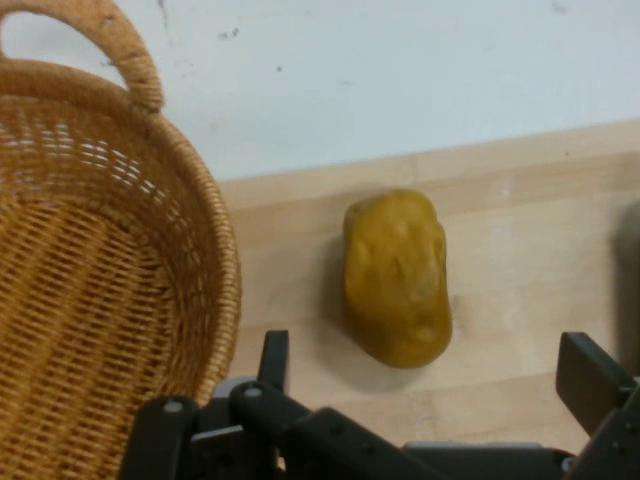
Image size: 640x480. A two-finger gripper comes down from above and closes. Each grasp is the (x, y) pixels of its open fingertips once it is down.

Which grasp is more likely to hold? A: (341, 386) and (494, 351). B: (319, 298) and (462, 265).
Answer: B

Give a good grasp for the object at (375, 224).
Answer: [[321, 287], [461, 280]]

